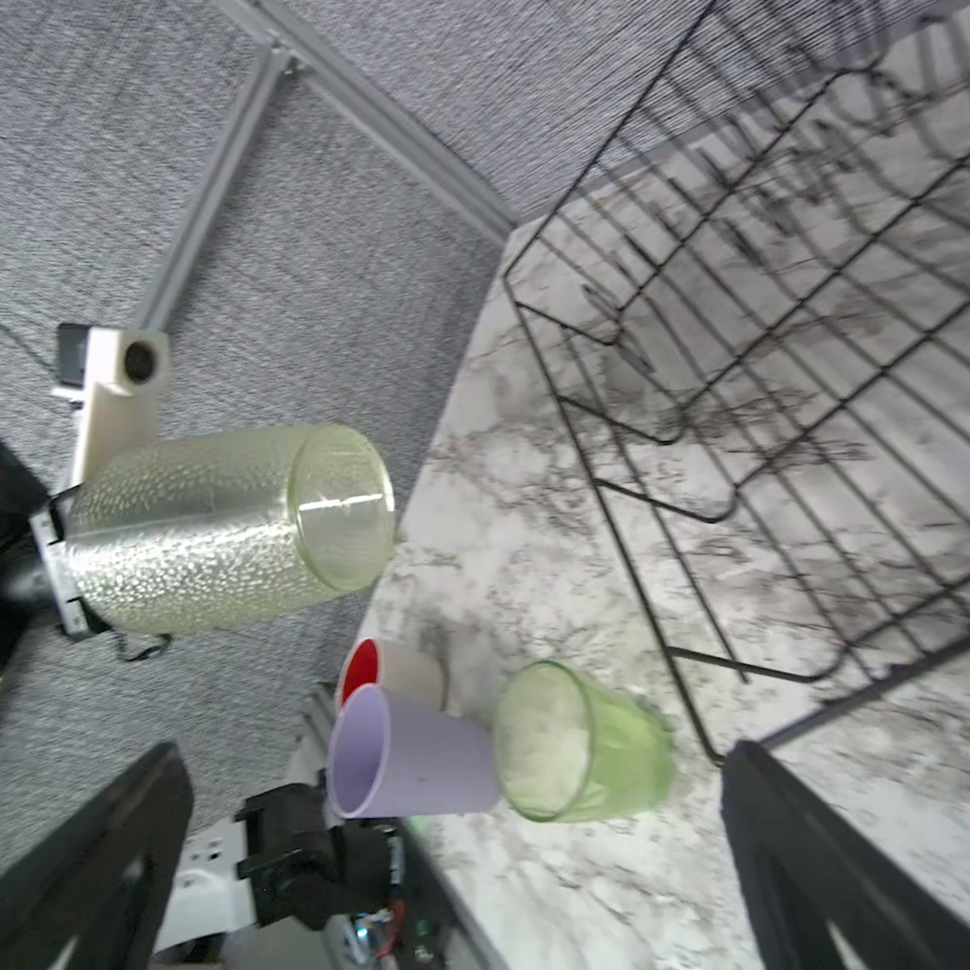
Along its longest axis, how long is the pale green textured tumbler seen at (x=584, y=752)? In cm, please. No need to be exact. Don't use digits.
eleven centimetres

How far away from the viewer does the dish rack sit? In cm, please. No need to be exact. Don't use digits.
thirty-five centimetres

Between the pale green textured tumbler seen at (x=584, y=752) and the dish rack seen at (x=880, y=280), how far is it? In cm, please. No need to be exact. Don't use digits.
thirty-four centimetres

